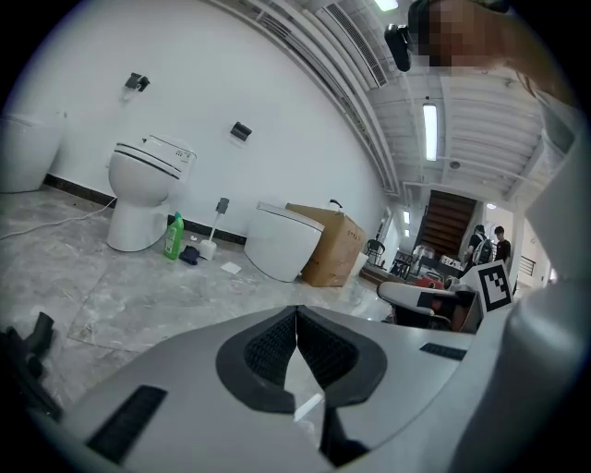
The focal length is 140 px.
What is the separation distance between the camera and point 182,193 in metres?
1.020

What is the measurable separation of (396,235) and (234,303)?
671.9cm

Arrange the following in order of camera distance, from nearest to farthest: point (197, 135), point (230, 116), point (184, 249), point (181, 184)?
point (181, 184), point (184, 249), point (197, 135), point (230, 116)

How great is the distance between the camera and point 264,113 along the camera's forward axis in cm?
119.0

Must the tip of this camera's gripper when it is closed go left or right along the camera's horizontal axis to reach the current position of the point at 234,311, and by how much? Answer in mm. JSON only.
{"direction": "left", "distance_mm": 234}

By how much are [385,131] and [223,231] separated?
3.382 m

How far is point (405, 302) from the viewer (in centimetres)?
13.9

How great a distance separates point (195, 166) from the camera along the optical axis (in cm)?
101.5

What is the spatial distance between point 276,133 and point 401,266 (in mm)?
4212

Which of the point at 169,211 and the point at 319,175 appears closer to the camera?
the point at 169,211

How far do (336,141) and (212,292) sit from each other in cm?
251.2

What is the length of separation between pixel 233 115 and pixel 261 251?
132.7 centimetres

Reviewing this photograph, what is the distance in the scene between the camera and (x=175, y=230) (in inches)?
22.35

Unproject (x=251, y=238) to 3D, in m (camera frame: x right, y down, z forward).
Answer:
(-0.372, 0.005, 1.189)

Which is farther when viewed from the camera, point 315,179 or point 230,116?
point 315,179

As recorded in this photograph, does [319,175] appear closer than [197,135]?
No

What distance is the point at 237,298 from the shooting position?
55.6 cm

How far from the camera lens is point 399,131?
1.918 m

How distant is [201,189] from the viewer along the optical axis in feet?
3.661

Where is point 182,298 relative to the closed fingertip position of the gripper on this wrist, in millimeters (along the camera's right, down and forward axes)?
(-401, 160, 282)

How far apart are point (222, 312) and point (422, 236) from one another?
5.468 meters

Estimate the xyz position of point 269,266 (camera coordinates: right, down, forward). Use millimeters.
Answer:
(-178, 201, 973)

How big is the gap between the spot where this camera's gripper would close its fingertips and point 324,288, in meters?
1.149

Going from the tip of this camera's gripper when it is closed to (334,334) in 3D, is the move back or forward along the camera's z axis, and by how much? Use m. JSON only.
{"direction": "back", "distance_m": 0.040}

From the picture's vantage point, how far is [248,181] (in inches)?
53.87

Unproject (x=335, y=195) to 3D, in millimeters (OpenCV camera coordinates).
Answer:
(711, -740, 2304)

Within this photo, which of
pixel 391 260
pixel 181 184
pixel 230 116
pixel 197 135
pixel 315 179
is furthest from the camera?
pixel 391 260
